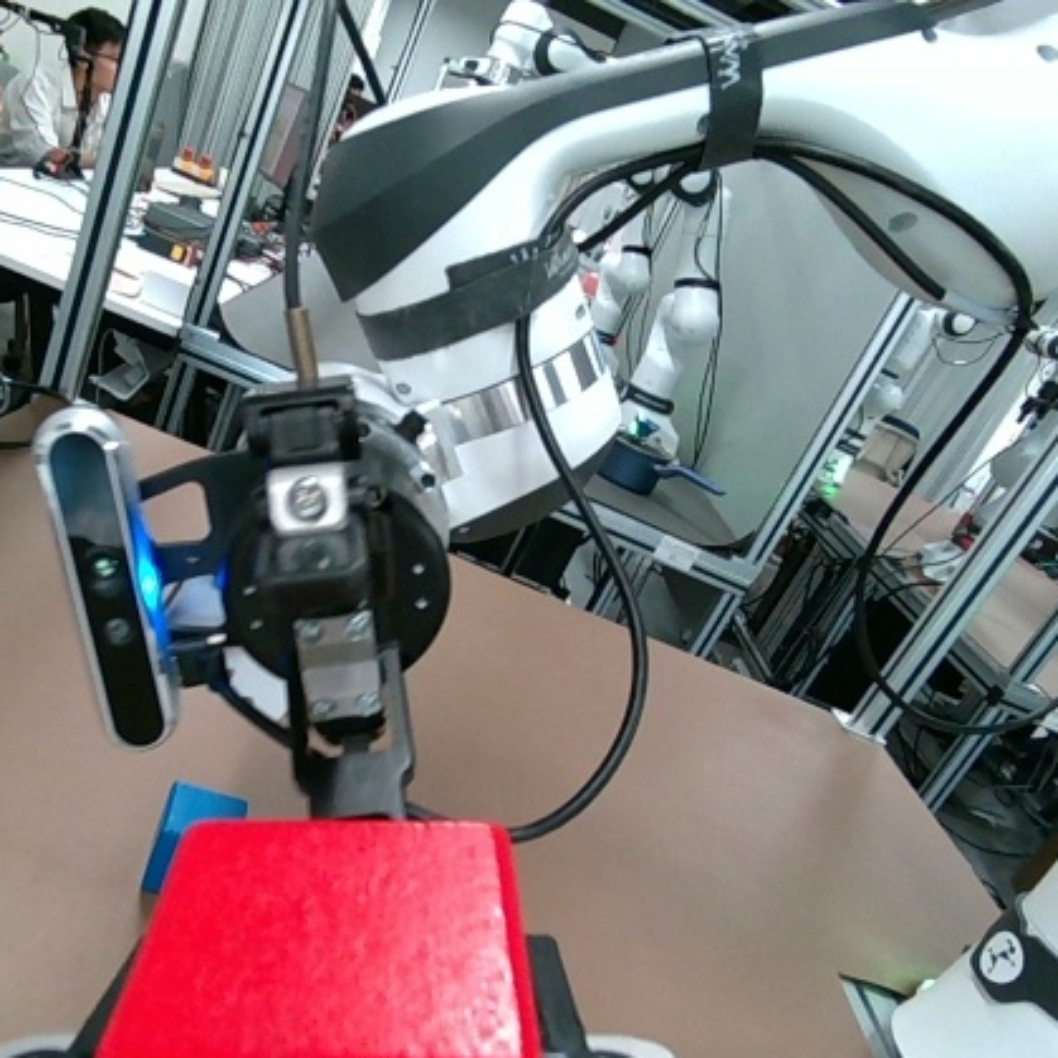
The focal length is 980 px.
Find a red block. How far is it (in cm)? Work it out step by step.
Position in the image: (324, 1036)
Opposite edges: (114, 1017), (534, 1017)
Size in the image = 534 - 114 = 420 px
True size ≈ 4.6 cm
Depth = focal length * true size / size in the image = 980 * 4.6 / 420 = 10.7 cm
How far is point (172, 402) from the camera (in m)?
1.888
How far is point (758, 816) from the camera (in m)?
1.001
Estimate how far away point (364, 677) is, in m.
0.324
